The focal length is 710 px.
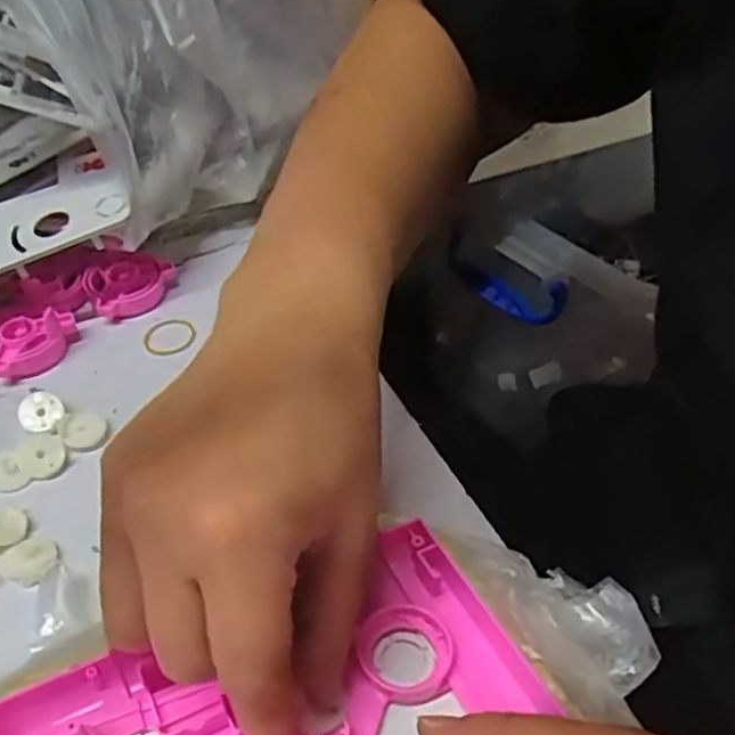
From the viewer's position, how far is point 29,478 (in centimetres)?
32.2

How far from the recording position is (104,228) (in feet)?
1.235

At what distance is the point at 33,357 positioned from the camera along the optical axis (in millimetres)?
377

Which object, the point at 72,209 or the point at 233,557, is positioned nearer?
the point at 233,557

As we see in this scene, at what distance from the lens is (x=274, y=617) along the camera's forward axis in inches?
6.76

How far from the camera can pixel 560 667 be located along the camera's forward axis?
0.727ft

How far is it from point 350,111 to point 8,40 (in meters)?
0.234

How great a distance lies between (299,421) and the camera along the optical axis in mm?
185

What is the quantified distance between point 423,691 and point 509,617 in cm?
3.8

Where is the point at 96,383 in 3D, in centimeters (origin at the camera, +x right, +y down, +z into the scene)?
(-15.0, 0.9, 37.6)

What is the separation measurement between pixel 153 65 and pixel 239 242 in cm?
12.0

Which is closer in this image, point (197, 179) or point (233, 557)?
point (233, 557)

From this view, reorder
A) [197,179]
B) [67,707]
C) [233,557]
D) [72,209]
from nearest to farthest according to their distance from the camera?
[233,557], [67,707], [72,209], [197,179]

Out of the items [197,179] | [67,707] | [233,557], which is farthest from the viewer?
[197,179]

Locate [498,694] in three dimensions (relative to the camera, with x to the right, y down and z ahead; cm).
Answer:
(4.1, 10.4, 21.9)

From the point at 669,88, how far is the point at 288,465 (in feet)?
0.597

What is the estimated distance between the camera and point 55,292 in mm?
420

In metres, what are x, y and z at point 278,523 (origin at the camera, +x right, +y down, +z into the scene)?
(-0.022, 0.039, 0.170)

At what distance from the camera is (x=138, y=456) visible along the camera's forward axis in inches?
7.25

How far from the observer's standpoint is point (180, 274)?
1.472ft

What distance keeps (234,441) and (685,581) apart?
0.216m

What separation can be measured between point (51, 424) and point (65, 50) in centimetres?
19.3
